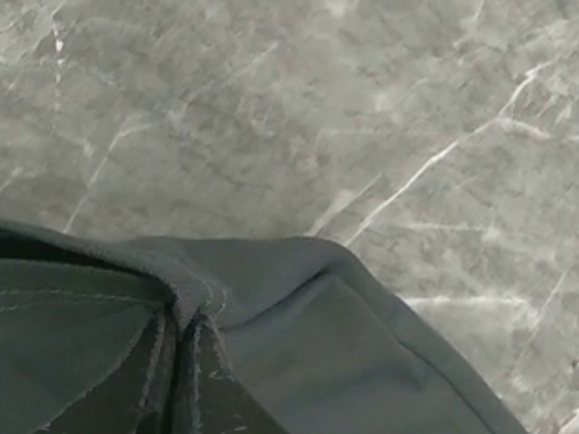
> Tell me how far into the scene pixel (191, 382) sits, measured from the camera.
It's 4.0 in away.
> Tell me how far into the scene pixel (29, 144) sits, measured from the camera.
It's 8.2 in away.
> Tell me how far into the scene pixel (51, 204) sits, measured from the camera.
It's 8.4 in away.
